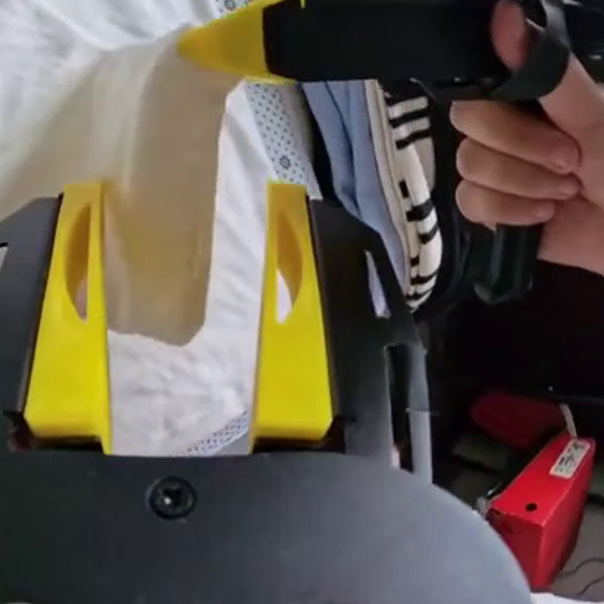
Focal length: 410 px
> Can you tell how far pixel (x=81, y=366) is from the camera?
6.9 centimeters
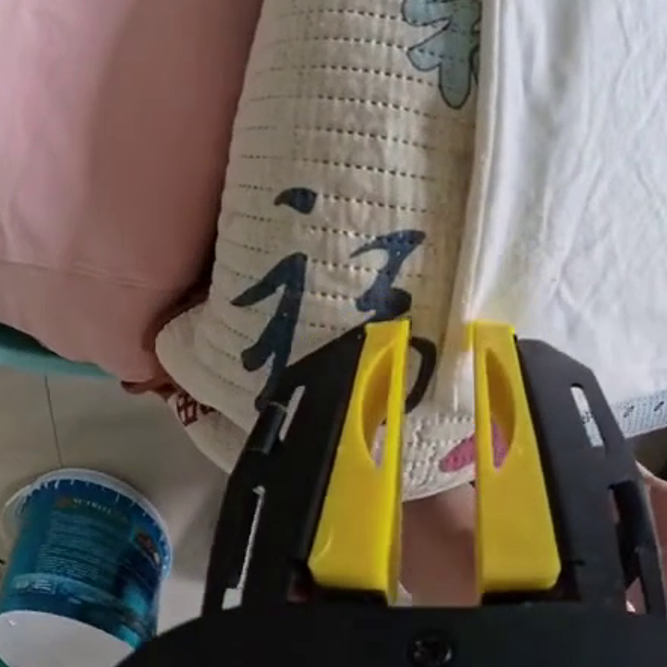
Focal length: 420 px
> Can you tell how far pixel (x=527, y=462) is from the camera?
7.3 centimeters
